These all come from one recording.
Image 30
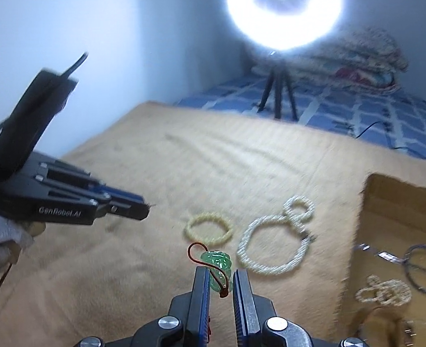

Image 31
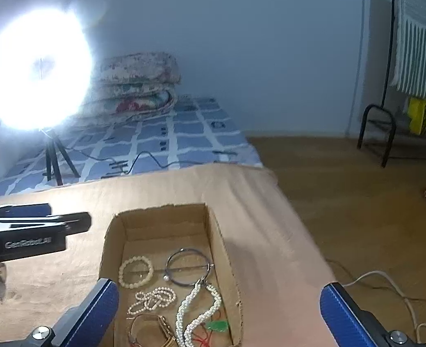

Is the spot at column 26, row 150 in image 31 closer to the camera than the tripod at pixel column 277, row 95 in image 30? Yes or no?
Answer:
no
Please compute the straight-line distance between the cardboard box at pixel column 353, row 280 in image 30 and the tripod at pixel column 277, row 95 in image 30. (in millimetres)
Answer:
484
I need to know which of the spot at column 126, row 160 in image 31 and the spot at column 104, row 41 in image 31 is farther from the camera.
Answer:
spot at column 104, row 41 in image 31
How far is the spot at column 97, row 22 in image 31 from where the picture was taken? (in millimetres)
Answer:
1278
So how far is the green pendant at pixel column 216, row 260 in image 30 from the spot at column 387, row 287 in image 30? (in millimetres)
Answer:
213
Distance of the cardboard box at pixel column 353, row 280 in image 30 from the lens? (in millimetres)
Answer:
226
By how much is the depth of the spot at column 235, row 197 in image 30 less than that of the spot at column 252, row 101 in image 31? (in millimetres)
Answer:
1362
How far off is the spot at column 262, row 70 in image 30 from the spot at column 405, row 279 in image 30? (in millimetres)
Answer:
1128
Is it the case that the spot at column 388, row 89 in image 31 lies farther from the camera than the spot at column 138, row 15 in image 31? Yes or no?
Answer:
yes
